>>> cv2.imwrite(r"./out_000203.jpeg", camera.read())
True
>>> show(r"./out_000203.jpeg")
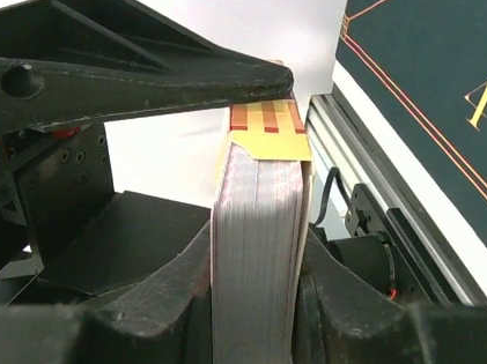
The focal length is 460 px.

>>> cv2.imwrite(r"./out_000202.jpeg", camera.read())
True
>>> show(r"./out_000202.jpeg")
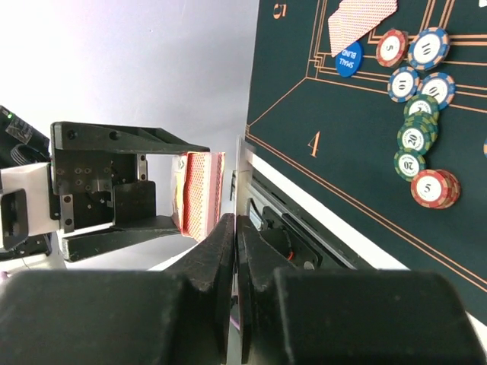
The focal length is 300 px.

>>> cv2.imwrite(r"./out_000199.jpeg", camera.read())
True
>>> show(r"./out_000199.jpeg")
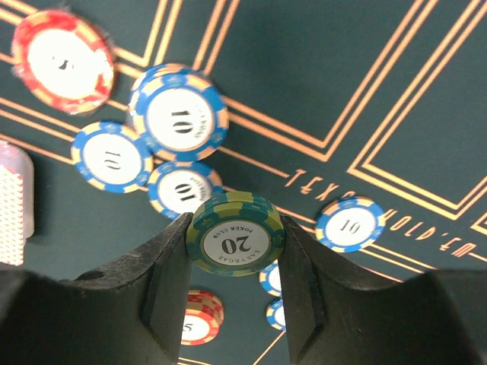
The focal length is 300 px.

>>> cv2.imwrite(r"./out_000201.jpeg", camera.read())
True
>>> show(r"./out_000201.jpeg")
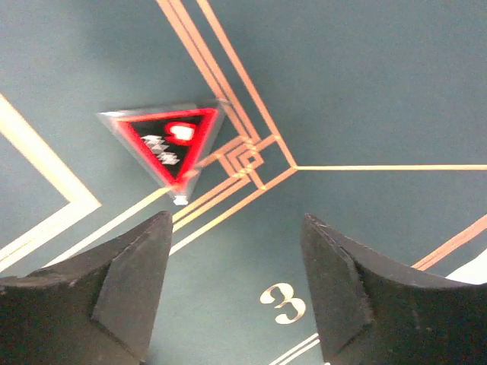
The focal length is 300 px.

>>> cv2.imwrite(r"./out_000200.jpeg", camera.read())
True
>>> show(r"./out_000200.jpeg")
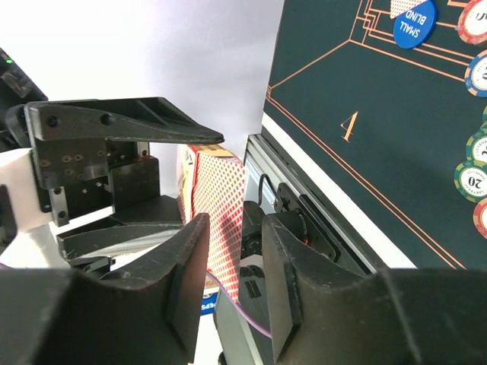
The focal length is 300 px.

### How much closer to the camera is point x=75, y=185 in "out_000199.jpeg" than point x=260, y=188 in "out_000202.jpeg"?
538 mm

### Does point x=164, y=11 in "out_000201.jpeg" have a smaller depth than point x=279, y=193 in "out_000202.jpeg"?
yes

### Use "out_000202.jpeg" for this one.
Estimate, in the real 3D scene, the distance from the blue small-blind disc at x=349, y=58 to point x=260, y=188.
357 mm

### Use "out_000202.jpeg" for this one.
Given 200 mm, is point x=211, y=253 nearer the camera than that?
yes

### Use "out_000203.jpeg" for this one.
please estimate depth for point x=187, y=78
137 mm

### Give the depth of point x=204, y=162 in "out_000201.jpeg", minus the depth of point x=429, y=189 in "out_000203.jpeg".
-213 mm

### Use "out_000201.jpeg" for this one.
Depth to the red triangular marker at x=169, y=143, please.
178 mm

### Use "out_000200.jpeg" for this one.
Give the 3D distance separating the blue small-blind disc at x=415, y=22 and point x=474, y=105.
110 mm

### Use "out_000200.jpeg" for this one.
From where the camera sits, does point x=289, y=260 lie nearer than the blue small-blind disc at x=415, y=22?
yes

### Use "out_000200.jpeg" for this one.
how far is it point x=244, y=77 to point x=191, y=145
485 mm

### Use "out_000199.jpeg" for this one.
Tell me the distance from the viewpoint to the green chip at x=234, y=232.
116 mm

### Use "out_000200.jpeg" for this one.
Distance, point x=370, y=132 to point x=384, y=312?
389 mm

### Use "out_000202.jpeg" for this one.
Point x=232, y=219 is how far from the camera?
139 mm

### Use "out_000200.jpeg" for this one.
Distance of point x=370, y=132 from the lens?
385 mm

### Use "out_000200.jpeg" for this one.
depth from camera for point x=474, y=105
266 mm

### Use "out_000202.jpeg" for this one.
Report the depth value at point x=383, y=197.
385 mm

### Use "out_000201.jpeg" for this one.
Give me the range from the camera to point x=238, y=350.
252 mm

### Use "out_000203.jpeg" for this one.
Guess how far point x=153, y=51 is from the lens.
154 mm

